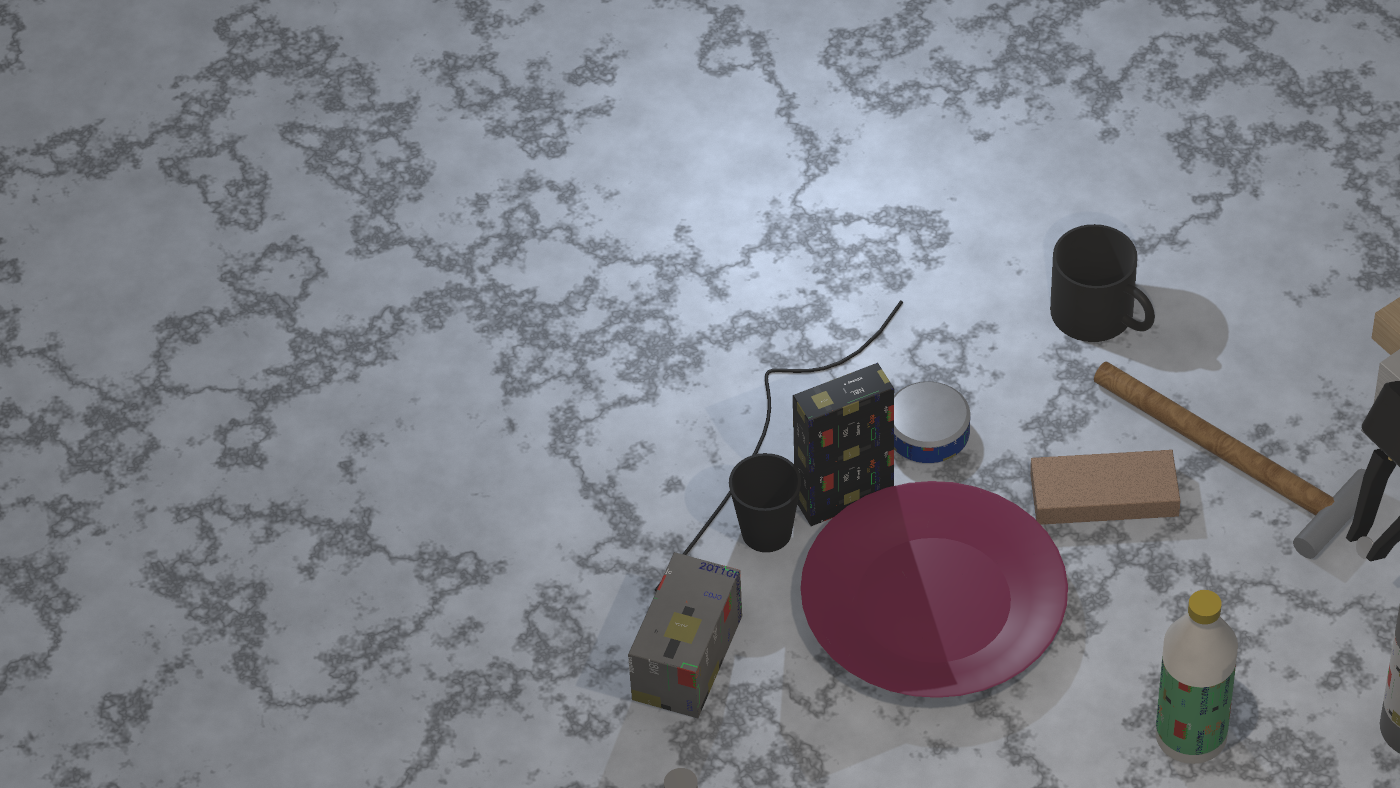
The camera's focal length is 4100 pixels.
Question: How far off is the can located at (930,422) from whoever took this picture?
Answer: Its depth is about 4.13 m.

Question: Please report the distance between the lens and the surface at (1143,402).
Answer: It's about 4.16 m away.

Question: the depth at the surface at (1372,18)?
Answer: It's 4.51 m away.

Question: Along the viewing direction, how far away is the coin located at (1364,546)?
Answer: Roughly 3.87 m.

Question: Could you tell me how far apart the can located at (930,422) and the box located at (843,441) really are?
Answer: The distance is about 0.15 m.

